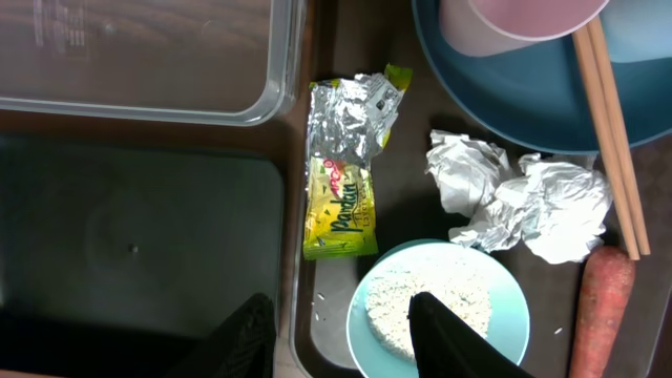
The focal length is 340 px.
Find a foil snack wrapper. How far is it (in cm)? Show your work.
Position in the image: (345, 179)
Opposite edges: (345, 256), (361, 73)
Size in the image = sqrt((361 - 345)^2 + (256 - 73)^2) = 184 px
True size: about 13.1 cm
Distance = focal length * true size / size in the image = 340 * 13.1 / 184 = 24.2 cm
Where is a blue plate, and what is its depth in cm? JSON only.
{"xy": [504, 109], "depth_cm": 23.5}
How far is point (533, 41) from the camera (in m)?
0.16
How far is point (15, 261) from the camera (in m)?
0.29
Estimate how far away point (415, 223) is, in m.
0.26
